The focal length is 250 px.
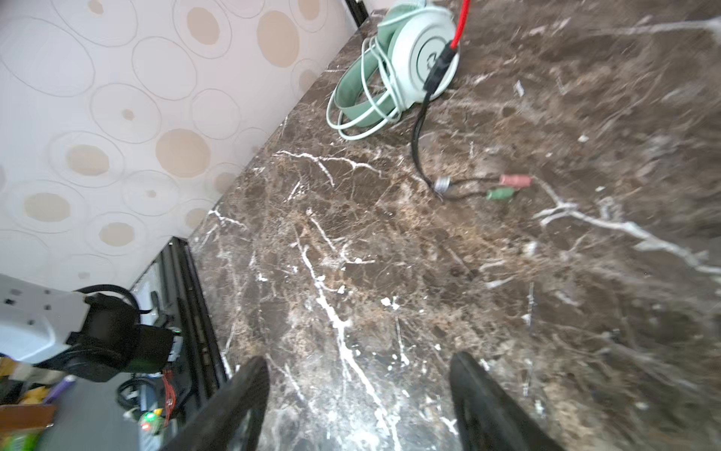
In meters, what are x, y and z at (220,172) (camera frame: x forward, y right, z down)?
(0.643, -0.356, -0.119)

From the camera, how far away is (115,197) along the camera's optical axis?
0.540 m

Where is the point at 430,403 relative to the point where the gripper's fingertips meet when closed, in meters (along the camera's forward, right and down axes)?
(0.123, 0.061, 0.095)

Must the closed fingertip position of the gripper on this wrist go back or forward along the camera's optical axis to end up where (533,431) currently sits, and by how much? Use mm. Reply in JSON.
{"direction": "back", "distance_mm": 36}

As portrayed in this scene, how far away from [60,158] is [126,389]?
0.411 m

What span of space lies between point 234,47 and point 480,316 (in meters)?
0.674

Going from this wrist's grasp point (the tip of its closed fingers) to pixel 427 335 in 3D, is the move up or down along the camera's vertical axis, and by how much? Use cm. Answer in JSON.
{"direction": "down", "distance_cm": 5.1}

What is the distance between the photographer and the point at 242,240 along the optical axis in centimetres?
47.6

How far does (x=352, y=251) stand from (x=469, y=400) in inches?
10.21

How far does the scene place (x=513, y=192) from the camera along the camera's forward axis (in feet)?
0.859

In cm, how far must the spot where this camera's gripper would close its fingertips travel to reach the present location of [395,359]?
17.4

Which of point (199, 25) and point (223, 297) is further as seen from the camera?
point (199, 25)

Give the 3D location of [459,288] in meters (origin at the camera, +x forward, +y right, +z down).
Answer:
(0.247, 0.097, 0.060)

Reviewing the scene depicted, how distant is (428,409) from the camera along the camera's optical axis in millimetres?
216

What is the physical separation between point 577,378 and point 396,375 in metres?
0.139

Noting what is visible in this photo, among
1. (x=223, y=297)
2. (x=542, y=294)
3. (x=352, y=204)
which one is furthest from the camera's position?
(x=223, y=297)

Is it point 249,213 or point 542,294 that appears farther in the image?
point 249,213

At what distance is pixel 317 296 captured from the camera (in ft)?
1.077

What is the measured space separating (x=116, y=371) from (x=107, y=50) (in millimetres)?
504

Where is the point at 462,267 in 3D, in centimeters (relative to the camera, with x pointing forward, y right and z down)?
(25.4, 10.3, 4.2)

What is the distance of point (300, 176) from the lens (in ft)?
1.555

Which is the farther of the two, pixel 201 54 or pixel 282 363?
pixel 201 54

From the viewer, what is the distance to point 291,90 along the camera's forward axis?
26.26 inches

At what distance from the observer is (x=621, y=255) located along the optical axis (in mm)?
198

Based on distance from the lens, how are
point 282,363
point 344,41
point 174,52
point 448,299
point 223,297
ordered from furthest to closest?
point 344,41 → point 174,52 → point 223,297 → point 282,363 → point 448,299

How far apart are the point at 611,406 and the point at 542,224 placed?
0.132m

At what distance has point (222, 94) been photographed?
58.0 cm
